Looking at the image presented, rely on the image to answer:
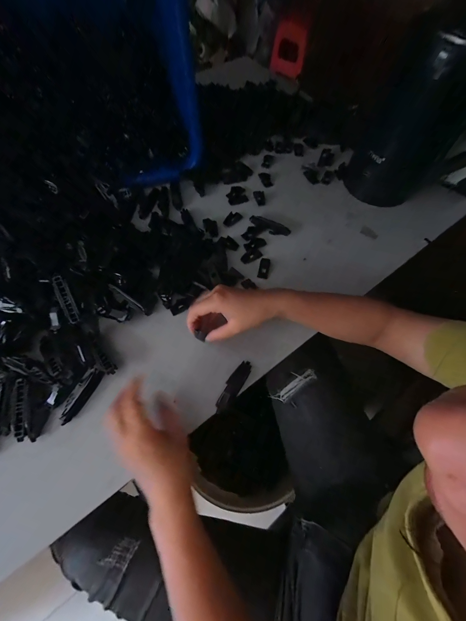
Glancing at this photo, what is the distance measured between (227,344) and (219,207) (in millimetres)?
290

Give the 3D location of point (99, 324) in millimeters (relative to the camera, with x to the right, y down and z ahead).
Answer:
(-200, 21, 375)

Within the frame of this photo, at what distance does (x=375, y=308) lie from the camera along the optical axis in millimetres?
354

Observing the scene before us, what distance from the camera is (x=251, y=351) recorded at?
0.394 metres

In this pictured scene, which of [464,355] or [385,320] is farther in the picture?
[385,320]

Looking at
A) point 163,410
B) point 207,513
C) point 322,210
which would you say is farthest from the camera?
point 322,210

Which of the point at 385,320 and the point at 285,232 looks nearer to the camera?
the point at 385,320

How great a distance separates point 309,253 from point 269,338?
18.8 cm

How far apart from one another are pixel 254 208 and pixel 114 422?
1.443 feet

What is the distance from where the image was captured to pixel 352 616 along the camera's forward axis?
0.263 m

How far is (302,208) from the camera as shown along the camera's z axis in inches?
19.85

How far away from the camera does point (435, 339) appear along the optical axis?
0.291 meters

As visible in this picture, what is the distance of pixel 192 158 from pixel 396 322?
493 millimetres

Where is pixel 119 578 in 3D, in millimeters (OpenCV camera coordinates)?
(-146, 343, 320)

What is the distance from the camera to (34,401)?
1.118ft

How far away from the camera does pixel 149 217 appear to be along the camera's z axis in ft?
1.609

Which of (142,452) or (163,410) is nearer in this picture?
(142,452)

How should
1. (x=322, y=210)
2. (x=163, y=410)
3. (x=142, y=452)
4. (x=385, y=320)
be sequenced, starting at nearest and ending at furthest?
(x=142, y=452) → (x=163, y=410) → (x=385, y=320) → (x=322, y=210)

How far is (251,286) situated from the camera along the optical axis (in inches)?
17.13

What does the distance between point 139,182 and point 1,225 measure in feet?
0.823

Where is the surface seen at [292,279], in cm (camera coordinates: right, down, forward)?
(10.9, -5.7, 45.8)

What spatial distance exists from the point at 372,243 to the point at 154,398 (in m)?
0.481

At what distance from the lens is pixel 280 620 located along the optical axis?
1.023ft
